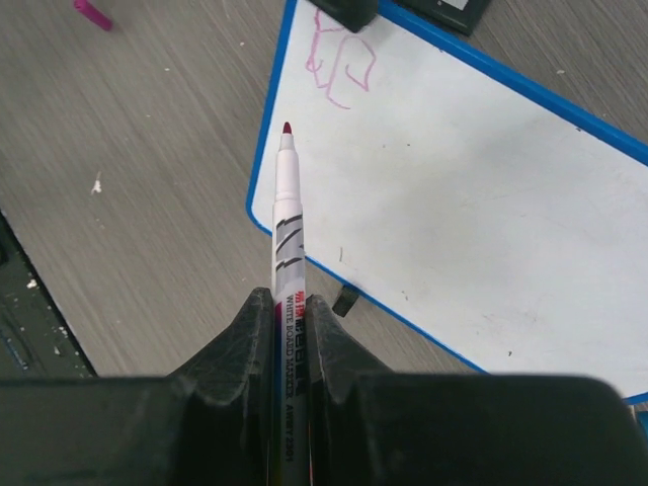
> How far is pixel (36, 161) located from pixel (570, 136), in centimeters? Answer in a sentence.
From pixel (36, 161) to pixel (570, 136) it is 44.2 cm.
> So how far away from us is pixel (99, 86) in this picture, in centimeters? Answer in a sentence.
Seen from the camera, pixel (99, 86) lies at a depth of 40.0 cm.
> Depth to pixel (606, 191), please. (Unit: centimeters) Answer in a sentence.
The distance from the camera to pixel (606, 191) is 21.2 cm.
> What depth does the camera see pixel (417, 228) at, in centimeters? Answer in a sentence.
The picture puts pixel (417, 228) at a depth of 28.8 cm.
